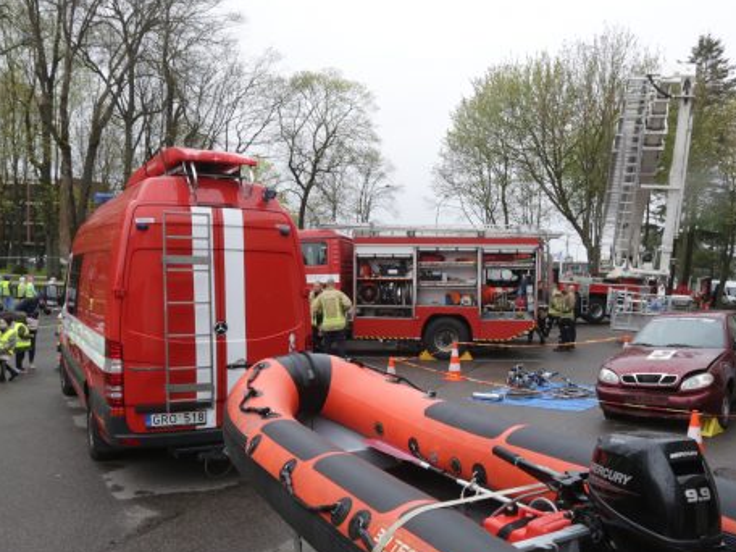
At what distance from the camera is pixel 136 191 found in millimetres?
6560

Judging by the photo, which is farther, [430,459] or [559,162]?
[559,162]

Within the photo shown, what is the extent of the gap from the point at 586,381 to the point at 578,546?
1041 centimetres

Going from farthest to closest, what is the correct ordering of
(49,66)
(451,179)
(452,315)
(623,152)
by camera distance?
(451,179) → (49,66) → (623,152) → (452,315)

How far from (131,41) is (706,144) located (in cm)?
3046

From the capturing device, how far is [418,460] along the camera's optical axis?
407 centimetres

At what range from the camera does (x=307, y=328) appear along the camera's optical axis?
23.0ft

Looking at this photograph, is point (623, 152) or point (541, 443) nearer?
point (541, 443)

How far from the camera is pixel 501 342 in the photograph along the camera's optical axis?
1642 cm

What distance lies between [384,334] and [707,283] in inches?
915

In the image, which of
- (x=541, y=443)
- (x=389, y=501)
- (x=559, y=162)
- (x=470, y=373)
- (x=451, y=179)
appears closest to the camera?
(x=389, y=501)

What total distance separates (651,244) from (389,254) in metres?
32.8

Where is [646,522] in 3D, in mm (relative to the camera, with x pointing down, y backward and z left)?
(843, -2286, -957)

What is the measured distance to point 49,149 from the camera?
107 ft

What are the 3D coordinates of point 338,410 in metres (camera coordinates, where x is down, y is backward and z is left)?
(0.96, -4.95, 0.20)

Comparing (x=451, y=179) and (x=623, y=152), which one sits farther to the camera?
(x=451, y=179)

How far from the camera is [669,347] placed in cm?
912

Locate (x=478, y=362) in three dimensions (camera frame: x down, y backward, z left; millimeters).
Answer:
(1943, -15425, -2485)

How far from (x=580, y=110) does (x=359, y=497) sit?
129ft

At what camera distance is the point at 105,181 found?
3891cm

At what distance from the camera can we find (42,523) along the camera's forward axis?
529cm

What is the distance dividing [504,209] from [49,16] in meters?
28.6

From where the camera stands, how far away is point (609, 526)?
2436mm
